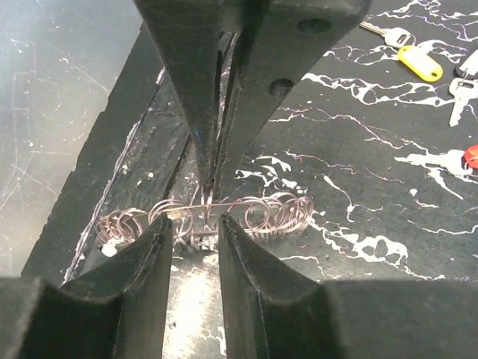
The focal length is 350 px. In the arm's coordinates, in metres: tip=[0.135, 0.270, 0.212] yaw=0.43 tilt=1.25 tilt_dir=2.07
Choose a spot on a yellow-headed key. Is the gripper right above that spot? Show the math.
Yellow-headed key: at (420, 62)
Going straight down, the gripper lands at: (239, 273)
Gap right in the image ~ 0.195 m
Gap up in the image ~ 0.204 m
Image right, in the arm's axes = (cos(yaw), sin(yaw)) = (cos(0.43), sin(0.43)) = (0.909, 0.417)
Image up, in the arm's axes = (-sin(yaw), cos(yaw)) = (-0.417, 0.909)
Move = gap right * image right + gap up * image up = 0.195 * (0.909, 0.417) + 0.204 * (-0.417, 0.909) = (0.092, 0.267) m
Target = tip + move = (0.135, 0.270) + (0.092, 0.267) = (0.227, 0.537) m
Length of the move = sqrt(0.092**2 + 0.267**2) = 0.282 m
Lined up (within 0.02 m)? 0.282 >= 0.02, so no
